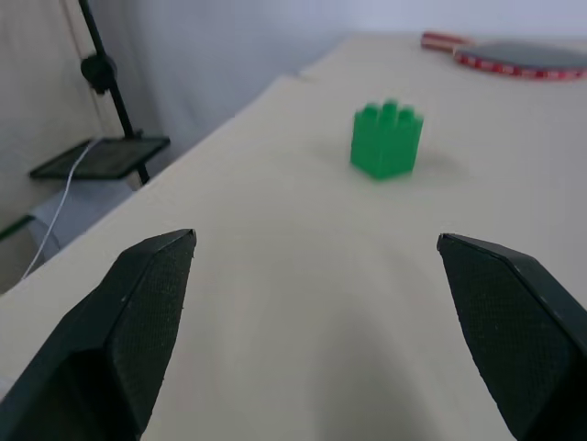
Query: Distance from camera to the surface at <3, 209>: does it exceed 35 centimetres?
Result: Yes
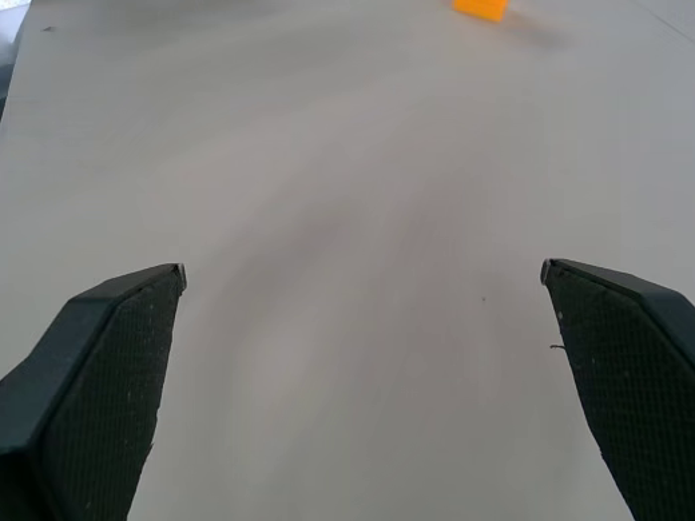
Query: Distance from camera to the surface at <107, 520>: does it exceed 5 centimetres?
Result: Yes
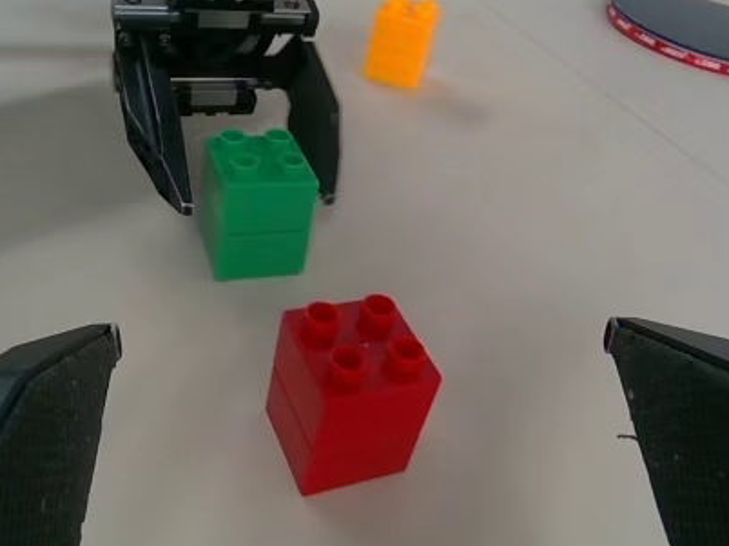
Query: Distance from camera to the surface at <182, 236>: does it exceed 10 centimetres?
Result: Yes
